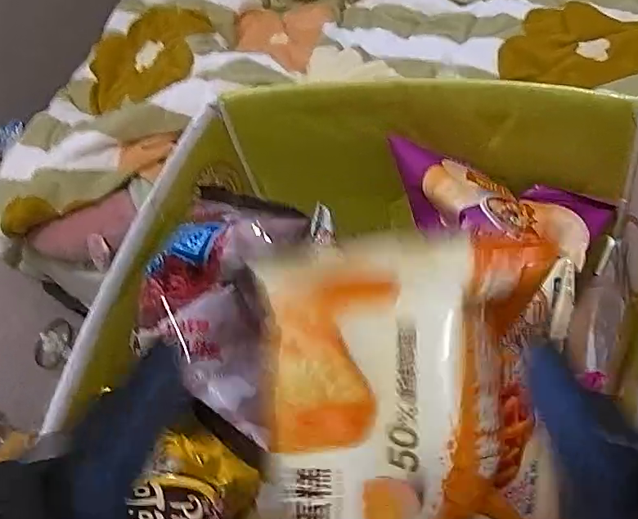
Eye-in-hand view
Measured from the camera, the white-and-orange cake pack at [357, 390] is 0.138 m away.
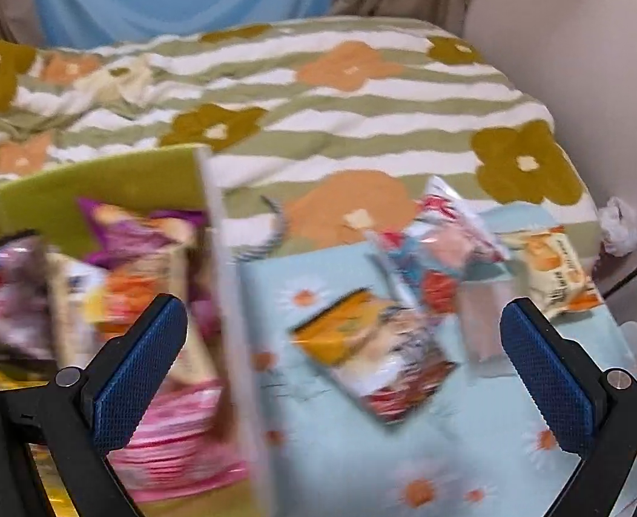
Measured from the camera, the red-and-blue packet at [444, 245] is 0.316 m away.
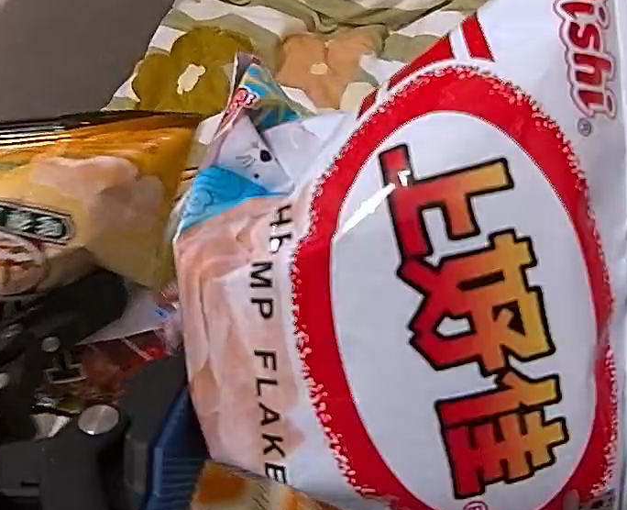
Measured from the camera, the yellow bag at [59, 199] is 0.175 m away.
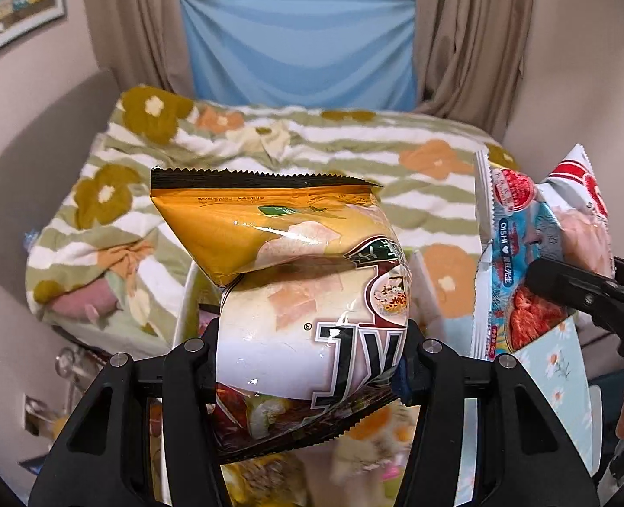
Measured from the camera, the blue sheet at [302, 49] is 1.040 m away.
